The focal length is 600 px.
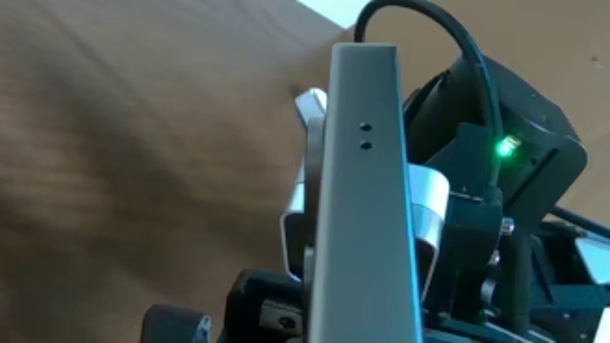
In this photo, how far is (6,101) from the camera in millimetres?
349

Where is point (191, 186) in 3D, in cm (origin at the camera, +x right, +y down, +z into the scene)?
(-8.2, 1.1, 46.2)

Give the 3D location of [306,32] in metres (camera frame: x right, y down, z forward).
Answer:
(0.005, -0.219, 0.949)

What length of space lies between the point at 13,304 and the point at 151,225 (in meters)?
0.117

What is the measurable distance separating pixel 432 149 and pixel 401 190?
0.511 ft

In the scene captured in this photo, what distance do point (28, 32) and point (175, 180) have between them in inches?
5.24

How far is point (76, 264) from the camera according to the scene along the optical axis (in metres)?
0.333

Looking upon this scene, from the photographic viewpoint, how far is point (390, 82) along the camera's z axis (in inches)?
4.68

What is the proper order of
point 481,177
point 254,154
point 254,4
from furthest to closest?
1. point 254,4
2. point 254,154
3. point 481,177

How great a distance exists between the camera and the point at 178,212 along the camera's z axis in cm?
43.2

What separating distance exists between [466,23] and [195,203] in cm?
71.8

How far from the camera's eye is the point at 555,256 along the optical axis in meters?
0.296

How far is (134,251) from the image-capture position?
0.374 m

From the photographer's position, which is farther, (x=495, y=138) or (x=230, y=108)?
(x=230, y=108)

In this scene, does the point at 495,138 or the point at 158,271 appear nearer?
the point at 495,138

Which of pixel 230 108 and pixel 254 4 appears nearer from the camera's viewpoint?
pixel 230 108

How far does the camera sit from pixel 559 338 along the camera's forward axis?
0.887 ft

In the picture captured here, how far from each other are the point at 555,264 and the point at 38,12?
1.166 feet

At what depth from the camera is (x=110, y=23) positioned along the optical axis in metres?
0.479

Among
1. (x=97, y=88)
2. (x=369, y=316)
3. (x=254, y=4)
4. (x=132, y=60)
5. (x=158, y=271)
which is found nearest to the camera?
(x=369, y=316)

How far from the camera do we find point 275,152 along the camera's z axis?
62.0cm

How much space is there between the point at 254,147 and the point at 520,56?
1.878 ft

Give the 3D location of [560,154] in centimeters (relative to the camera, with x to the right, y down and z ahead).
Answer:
(10.7, -0.7, 24.2)
